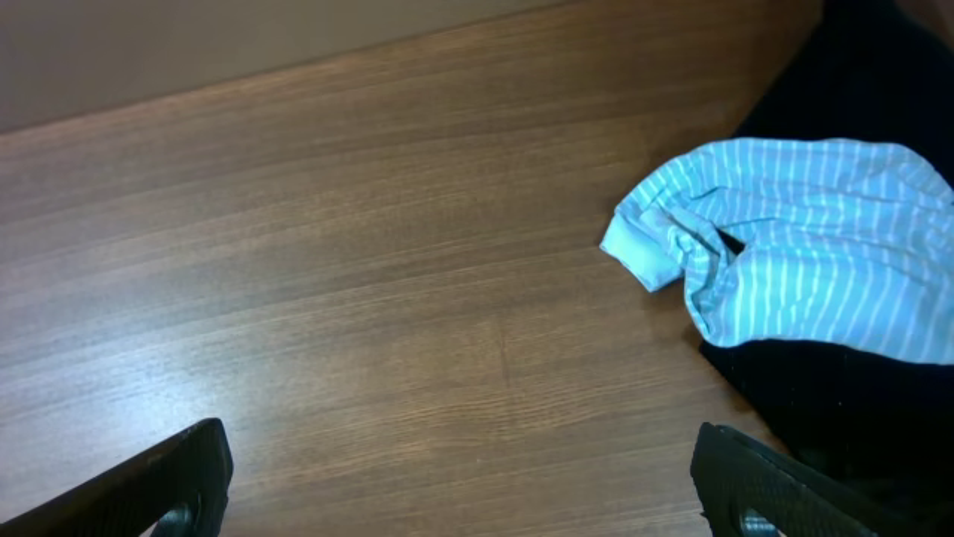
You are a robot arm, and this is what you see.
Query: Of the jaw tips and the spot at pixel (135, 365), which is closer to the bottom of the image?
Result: The jaw tips are closer to the bottom edge than the spot at pixel (135, 365).
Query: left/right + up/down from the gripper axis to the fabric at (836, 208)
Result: The sideways and vertical offset from the gripper's axis to the fabric at (836, 208) is 25.4 cm to the right and 3.0 cm down.
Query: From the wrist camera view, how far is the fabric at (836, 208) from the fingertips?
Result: Distance from the claw tips to the fabric at (836, 208) is estimated at 35.9 cm.
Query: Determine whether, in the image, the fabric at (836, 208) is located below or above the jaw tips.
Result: In the image, the fabric at (836, 208) is above the jaw tips.
